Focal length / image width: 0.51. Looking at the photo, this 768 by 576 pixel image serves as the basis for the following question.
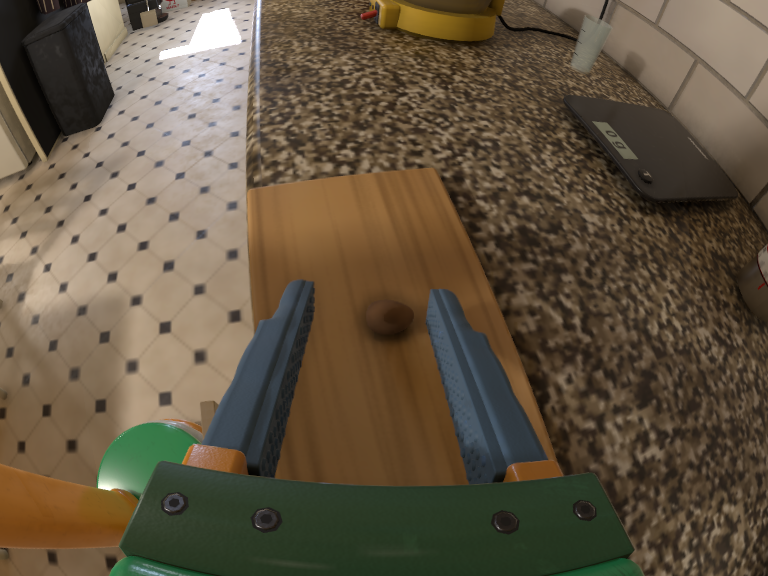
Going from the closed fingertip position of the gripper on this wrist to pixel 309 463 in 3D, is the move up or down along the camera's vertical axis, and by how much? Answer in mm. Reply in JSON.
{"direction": "down", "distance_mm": 75}

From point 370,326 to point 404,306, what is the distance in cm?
2.0

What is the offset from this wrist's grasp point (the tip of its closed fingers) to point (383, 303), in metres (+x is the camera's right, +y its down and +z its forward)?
(0.005, 0.002, 0.027)

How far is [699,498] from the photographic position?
0.173m

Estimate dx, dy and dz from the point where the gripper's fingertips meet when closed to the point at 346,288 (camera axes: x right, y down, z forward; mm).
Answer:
(-16, -6, 51)

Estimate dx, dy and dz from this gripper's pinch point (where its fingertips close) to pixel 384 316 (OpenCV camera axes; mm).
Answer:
(6, 8, 25)

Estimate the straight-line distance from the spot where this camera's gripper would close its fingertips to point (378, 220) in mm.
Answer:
94

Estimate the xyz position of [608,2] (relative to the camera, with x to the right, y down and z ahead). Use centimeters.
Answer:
(39.9, -50.7, 48.2)

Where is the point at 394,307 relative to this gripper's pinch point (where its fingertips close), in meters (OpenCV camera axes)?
(0.011, 0.004, 0.026)

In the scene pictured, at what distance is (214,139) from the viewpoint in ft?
5.502

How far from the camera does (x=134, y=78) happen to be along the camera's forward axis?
203.2 cm

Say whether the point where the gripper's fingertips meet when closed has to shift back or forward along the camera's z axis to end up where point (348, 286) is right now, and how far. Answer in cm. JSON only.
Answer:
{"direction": "forward", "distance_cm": 5.2}

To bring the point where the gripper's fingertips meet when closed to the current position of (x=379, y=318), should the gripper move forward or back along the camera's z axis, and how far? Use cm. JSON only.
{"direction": "forward", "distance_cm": 2.5}

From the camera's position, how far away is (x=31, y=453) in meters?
0.848

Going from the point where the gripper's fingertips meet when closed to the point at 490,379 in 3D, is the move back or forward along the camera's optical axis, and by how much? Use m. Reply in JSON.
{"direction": "back", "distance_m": 0.062}

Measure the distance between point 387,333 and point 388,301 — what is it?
0.054ft

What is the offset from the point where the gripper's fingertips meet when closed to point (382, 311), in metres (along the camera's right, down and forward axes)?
(0.005, 0.005, 0.025)

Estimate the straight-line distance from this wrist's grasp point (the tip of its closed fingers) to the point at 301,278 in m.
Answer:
0.067

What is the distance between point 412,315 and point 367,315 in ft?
0.076

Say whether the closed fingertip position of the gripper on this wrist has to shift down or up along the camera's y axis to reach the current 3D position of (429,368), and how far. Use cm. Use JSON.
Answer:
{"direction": "down", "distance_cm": 3.5}
